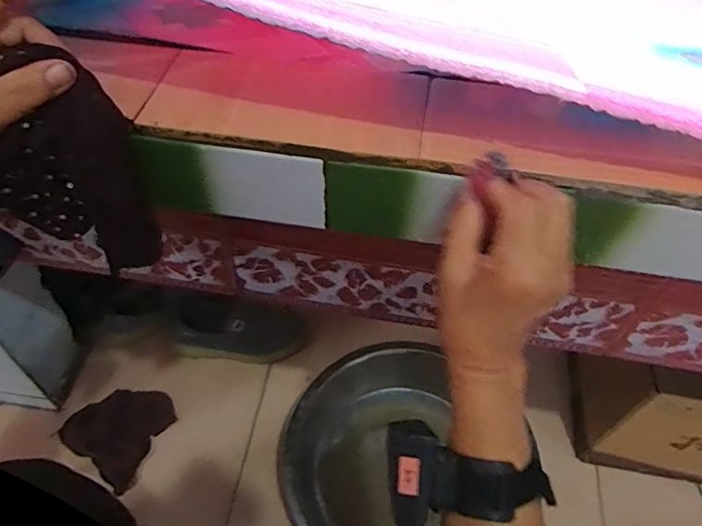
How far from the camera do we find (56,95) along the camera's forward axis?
0.327 meters

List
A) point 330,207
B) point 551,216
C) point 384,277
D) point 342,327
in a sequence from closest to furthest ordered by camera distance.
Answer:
point 551,216 → point 330,207 → point 384,277 → point 342,327

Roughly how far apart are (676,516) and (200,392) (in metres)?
0.852

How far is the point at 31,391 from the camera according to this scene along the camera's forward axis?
96.6cm

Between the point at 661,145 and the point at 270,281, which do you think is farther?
the point at 270,281

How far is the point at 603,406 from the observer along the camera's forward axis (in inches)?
32.06

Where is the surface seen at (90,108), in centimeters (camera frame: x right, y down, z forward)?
(-16.9, -10.0, 34.0)

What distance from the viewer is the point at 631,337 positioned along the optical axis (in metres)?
0.516

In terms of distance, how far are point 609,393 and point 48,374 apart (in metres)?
0.926

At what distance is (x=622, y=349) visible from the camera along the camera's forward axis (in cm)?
53.2

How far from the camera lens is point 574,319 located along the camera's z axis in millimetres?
509

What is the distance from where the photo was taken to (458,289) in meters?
0.329

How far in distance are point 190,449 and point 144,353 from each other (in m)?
0.207

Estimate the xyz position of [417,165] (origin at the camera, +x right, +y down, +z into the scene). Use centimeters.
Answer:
(4.4, -6.5, 34.6)

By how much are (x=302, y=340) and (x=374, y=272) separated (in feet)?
1.735

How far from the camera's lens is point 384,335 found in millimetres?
971

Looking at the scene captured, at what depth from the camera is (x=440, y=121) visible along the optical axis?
1.232ft

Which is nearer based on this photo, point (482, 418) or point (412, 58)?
point (412, 58)

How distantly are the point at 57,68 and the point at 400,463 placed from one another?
33.0 cm

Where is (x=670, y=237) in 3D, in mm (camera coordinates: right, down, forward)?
(217, -17, 357)

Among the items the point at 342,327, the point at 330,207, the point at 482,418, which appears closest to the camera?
the point at 482,418

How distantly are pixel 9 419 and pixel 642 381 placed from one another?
1.044 metres

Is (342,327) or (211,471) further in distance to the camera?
(342,327)
